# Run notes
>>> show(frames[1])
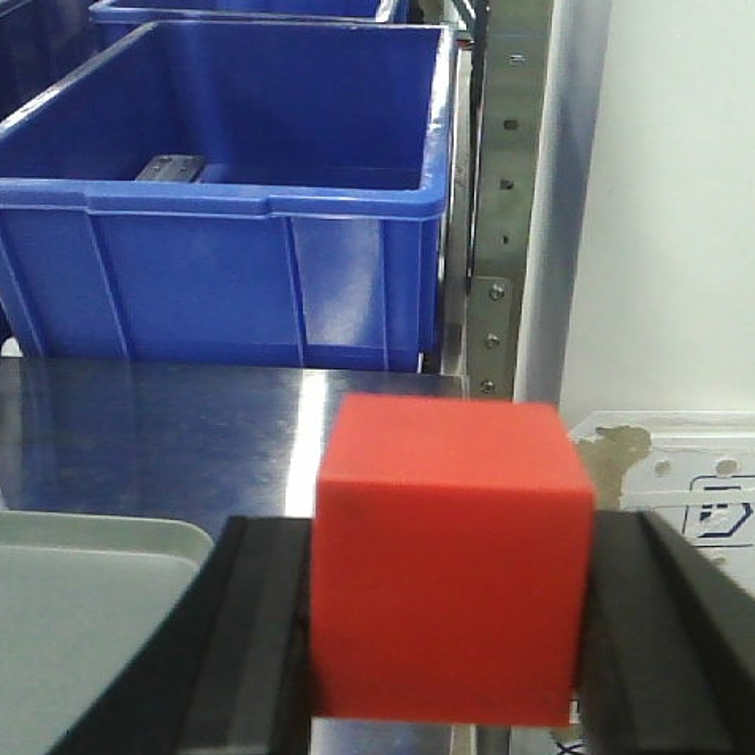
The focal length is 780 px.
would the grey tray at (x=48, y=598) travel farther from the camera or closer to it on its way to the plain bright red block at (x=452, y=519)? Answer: closer
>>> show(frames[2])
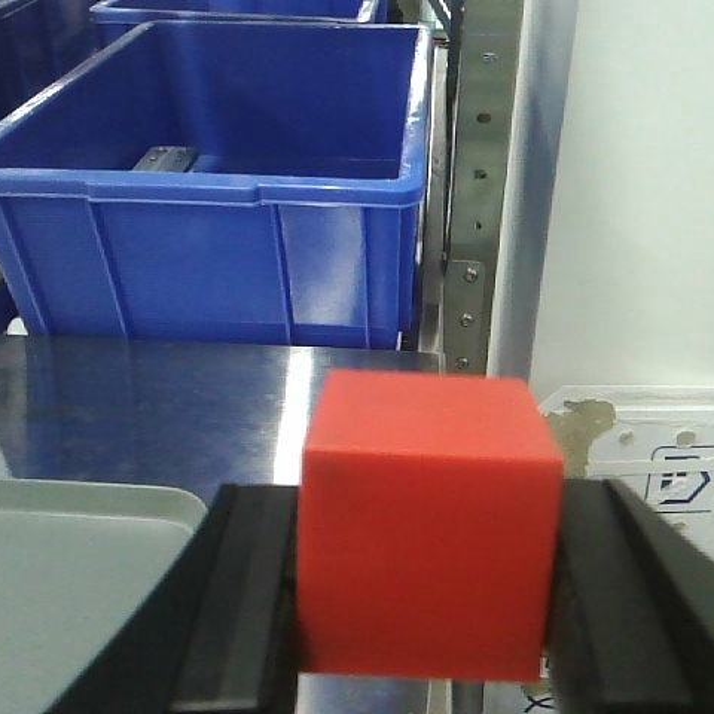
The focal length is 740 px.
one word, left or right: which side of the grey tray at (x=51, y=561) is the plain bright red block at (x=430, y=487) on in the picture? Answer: right
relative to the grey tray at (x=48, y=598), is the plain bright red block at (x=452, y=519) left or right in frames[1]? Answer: right
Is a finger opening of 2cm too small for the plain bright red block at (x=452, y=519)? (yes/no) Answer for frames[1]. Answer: yes
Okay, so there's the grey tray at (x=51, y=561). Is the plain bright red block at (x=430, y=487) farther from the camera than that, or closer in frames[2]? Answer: closer
